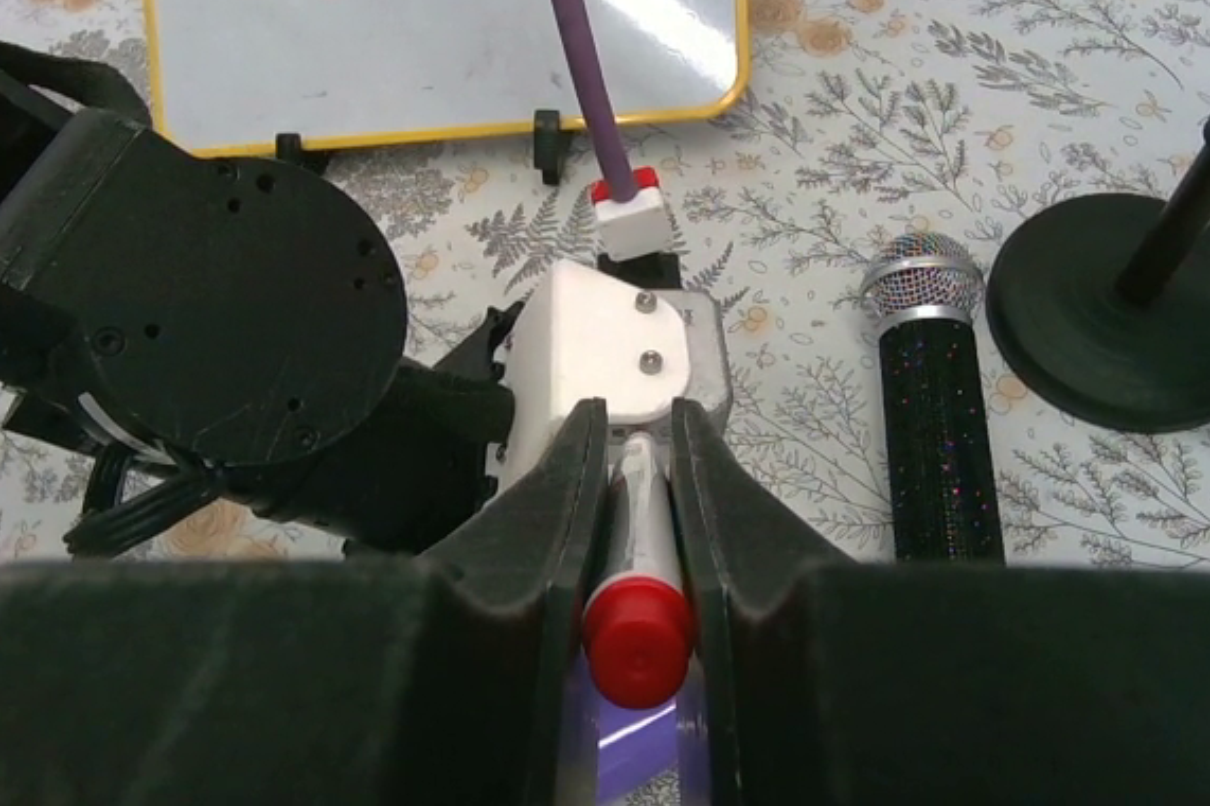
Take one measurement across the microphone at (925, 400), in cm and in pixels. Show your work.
Real size ≈ 3.7 cm
Edges: (884, 404), (982, 396)
Size in pixels = sqrt((982 - 884)^2 + (404 - 396)^2) = 98 px
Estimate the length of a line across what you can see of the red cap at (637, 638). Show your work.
Real size ≈ 1.1 cm
Edges: (637, 577), (637, 707)
Size in pixels = 707 - 577 = 130 px
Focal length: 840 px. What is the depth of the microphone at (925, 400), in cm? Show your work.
Distance from the camera = focal length * real size / size in pixels = 840 * 3.7 / 98 = 31.7 cm
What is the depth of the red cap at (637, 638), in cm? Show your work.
Distance from the camera = focal length * real size / size in pixels = 840 * 1.1 / 130 = 7.1 cm
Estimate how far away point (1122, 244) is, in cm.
36.6
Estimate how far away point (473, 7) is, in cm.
44.4
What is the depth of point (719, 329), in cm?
21.6
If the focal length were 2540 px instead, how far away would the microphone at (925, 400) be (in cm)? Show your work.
Distance from the camera = focal length * real size / size in pixels = 2540 * 3.7 / 98 = 95.9 cm
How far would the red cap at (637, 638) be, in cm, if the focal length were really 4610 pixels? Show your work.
Distance from the camera = focal length * real size / size in pixels = 4610 * 1.1 / 130 = 39.0 cm
